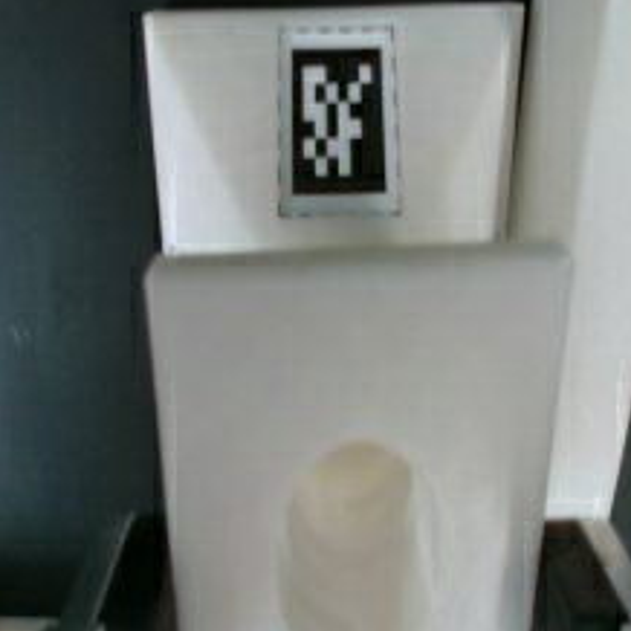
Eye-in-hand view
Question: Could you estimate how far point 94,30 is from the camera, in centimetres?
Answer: 11.1 centimetres

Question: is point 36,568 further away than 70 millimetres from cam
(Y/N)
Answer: Y

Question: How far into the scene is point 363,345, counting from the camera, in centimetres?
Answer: 6.4 centimetres

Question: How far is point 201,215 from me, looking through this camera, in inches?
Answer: 3.7 inches

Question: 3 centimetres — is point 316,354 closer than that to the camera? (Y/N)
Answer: N

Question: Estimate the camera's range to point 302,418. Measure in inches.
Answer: 2.6 inches

